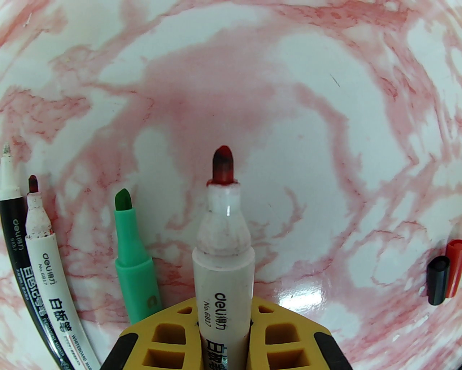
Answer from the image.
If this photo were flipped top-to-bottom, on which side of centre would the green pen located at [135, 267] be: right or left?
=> Left.
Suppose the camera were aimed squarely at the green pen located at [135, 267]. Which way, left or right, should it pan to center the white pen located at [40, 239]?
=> Left.
